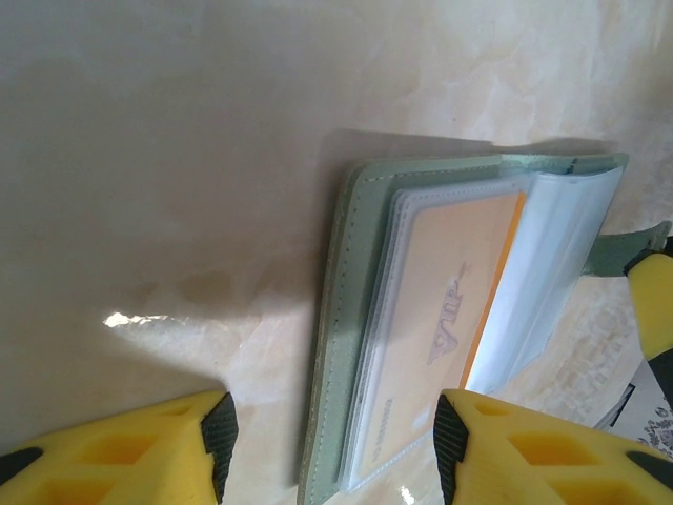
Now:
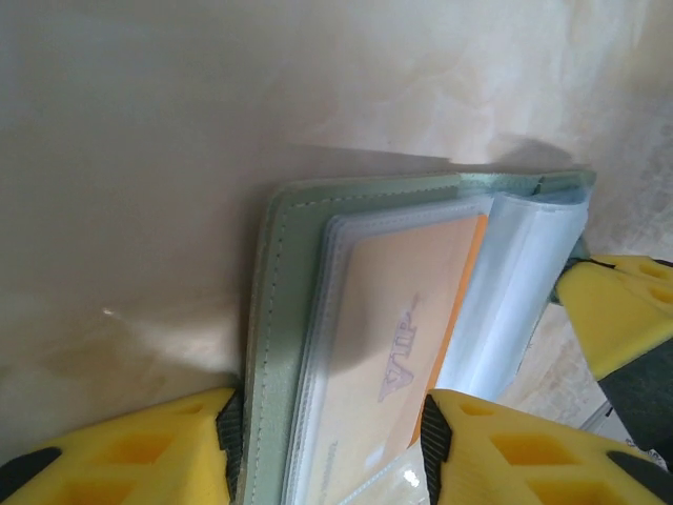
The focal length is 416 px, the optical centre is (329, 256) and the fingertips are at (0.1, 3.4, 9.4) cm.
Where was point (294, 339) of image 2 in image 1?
[362, 300]
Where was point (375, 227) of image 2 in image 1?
[432, 201]
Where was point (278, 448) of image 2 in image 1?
[342, 403]
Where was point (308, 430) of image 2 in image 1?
[370, 385]
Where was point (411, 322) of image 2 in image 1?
[458, 290]
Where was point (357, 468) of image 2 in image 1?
[407, 427]
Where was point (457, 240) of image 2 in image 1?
[500, 215]
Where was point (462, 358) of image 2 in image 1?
[498, 328]
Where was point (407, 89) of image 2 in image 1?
[472, 72]
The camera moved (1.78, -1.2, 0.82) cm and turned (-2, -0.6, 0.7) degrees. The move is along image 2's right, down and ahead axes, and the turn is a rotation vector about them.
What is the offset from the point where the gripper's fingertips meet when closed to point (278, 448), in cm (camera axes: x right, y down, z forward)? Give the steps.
Same point in image 1: (342, 403)
Lens distortion: small
Without the rotation = (342, 403) rotated by (2, 0.6, -0.7) degrees = (348, 387)
Parallax in x = 348 - 278 = 70 px
Pixels from centre = 348 - 329 = 19 px
Depth = (focal length · move right - pixels from centre · move ahead) / parallax = (416 · 1.78 - 19 · 0.82) / 70 = (740.48 - 15.58) / 70 = 724.9 / 70 = 10.4 cm
Right of the camera = (x - centre x) · depth / focal length = (278 - 329) · 10.4 / 416 = -1.3 cm
Down from the camera = (y - centre y) · depth / focal length = (448 - 256) · 10.4 / 416 = 4.8 cm
Offset = (right, down, depth) - fingertips = (-1.3, 4.8, 10.4) - (0.1, 3.4, 9.4) = (-1.4, 1.4, 1.0) cm
Between the fingers? maybe
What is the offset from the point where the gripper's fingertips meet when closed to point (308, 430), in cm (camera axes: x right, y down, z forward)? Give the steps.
Same point in image 1: (370, 385)
Lens distortion: small
Without the rotation = (370, 385) rotated by (2, 0.6, -0.7) degrees = (375, 369)
Parallax in x = 375 - 308 = 67 px
Pixels from centre = 375 - 329 = 46 px
Depth = (focal length · move right - pixels from centre · move ahead) / parallax = (416 · 1.78 - 46 · 0.82) / 67 = (740.48 - 37.72) / 67 = 702.76 / 67 = 10.5 cm
Right of the camera = (x - centre x) · depth / focal length = (308 - 329) · 10.5 / 416 = -0.5 cm
Down from the camera = (y - centre y) · depth / focal length = (430 - 256) · 10.5 / 416 = 4.4 cm
Offset = (right, down, depth) - fingertips = (-0.5, 4.4, 10.5) - (0.1, 3.4, 9.4) = (-0.6, 1.0, 1.1) cm
Between the fingers? maybe
